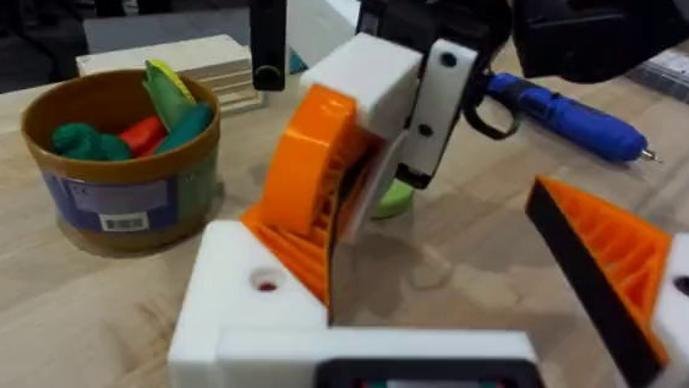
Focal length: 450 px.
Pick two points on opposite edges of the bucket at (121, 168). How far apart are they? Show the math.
Real span ≈ 15.6 cm
Edge pixels: (116, 71), (131, 253)
Apparent span = sqrt((131 - 116)^2 + (253 - 71)^2) = 183 px
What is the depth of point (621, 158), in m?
0.518
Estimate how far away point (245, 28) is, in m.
1.469
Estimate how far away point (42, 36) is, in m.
2.555
